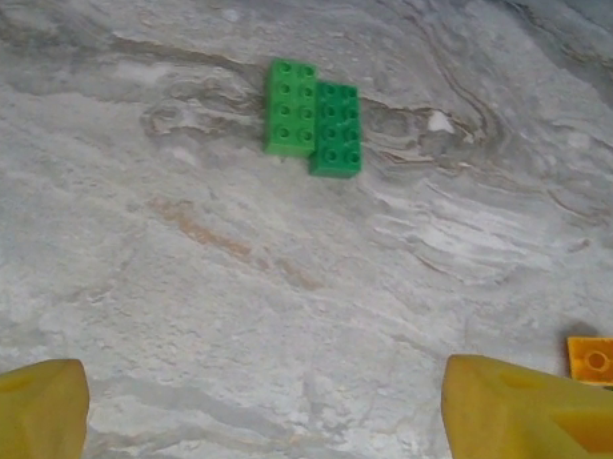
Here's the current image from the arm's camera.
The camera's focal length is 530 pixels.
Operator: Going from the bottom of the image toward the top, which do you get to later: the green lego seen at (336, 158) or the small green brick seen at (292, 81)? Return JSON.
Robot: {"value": "the small green brick"}
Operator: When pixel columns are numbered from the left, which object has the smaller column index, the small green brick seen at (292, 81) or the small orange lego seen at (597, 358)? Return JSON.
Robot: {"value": "the small green brick"}
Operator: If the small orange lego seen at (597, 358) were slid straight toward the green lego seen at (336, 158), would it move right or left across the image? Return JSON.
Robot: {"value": "left"}
